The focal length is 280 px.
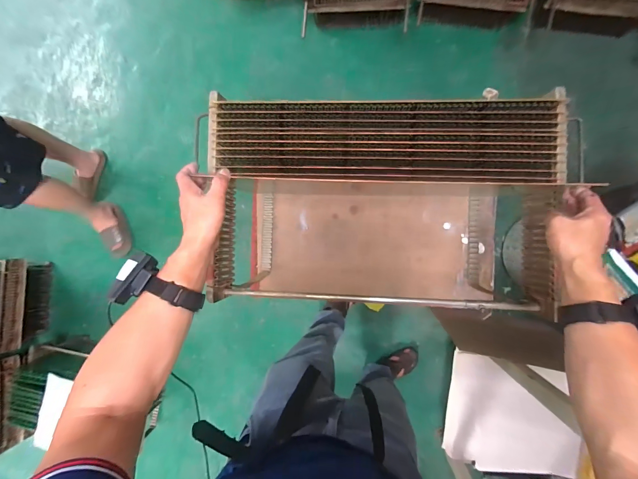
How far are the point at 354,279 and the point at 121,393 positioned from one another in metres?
0.561

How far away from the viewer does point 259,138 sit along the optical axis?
52.1cm

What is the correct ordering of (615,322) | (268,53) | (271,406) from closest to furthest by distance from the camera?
(615,322) → (271,406) → (268,53)

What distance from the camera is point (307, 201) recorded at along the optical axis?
75.0cm

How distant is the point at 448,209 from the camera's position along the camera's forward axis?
71.9 cm

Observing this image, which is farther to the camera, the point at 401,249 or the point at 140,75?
the point at 140,75

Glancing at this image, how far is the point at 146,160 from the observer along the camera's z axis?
1.430m

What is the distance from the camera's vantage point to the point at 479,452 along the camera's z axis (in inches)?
43.21

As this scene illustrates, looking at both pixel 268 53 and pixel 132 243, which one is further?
pixel 132 243

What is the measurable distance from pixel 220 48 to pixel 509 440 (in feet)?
6.821

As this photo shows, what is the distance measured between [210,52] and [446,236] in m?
1.375

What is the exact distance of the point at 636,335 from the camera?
311 mm

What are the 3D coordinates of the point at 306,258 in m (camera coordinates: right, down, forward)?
(-0.034, 0.052, 0.754)

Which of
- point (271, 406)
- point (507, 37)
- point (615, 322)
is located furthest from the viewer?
point (507, 37)

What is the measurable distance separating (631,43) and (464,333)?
128.1 centimetres

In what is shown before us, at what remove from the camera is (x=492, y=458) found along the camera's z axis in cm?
109.7

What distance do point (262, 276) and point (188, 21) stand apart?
1.368 metres

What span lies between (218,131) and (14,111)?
1809 millimetres

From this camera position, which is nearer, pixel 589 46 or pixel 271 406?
pixel 271 406

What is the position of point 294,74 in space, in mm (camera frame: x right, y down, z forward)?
(-106, -727, 1220)

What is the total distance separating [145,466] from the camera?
1.323 meters

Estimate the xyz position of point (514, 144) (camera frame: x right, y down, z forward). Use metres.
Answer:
(0.332, -0.161, 0.471)

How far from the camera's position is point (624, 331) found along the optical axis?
31.2cm
